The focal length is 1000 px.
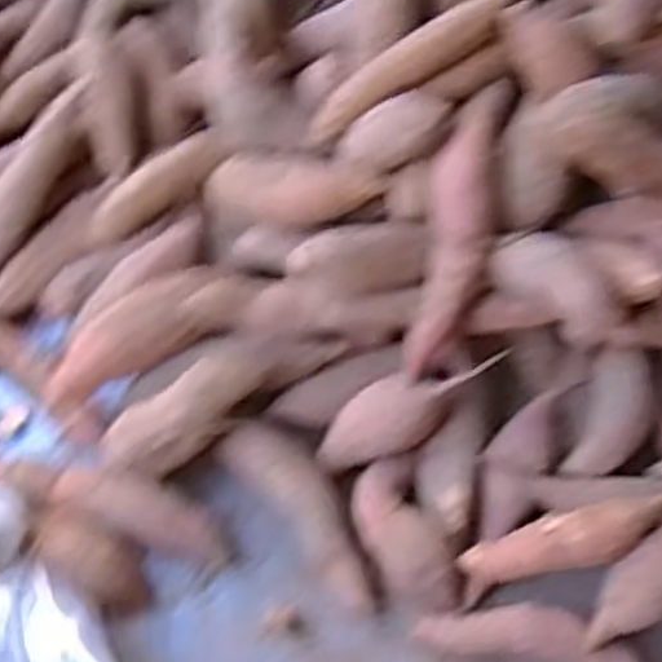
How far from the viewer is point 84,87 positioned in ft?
2.166

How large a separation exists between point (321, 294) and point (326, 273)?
0.043ft

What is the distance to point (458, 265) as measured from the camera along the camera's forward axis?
534 millimetres

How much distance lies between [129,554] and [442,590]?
0.574ft

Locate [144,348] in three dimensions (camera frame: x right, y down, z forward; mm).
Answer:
(-107, 10, 592)

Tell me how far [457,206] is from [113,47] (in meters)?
0.279

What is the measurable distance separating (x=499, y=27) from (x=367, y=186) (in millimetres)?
114

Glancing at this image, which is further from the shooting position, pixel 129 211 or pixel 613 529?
pixel 129 211

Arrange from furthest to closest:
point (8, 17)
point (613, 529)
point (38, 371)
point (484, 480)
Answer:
point (8, 17) > point (38, 371) > point (484, 480) > point (613, 529)

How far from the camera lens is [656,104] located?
0.535 m

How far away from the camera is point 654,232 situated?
20.32 inches

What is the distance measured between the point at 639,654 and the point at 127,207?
1.315ft

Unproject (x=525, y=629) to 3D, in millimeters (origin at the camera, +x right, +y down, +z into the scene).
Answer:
(102, 156, 512)

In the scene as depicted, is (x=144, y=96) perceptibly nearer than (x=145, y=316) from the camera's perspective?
No

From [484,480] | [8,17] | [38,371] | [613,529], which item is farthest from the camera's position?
[8,17]

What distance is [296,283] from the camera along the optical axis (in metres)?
0.565

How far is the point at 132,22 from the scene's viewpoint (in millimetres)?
697

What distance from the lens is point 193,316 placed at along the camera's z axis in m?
0.573

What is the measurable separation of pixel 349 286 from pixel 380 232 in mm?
36

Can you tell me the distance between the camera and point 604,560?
1.666 feet

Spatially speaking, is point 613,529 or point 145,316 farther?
point 145,316

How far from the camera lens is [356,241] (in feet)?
1.823

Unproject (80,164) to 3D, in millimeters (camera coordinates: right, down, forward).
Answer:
(-158, -105, 658)
